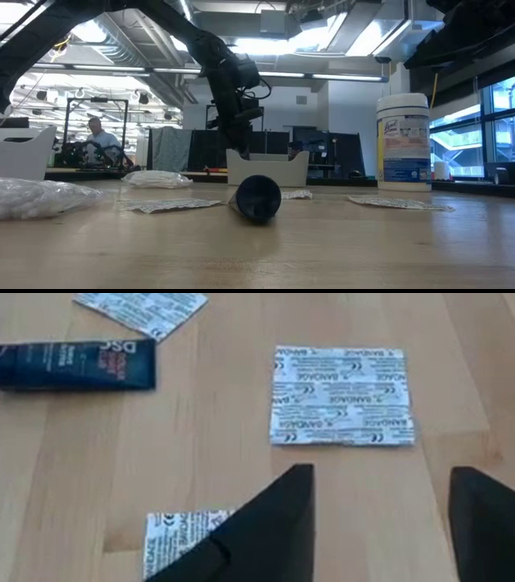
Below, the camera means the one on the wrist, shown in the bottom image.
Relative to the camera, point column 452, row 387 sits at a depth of 14.5 inches.
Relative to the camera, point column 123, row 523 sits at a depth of 13.1 inches.
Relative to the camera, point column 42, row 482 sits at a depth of 14.0 inches.
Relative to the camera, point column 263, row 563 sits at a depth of 2.7 inches.
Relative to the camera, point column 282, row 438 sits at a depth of 14.0 inches.
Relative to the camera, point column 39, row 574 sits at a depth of 12.7 inches.
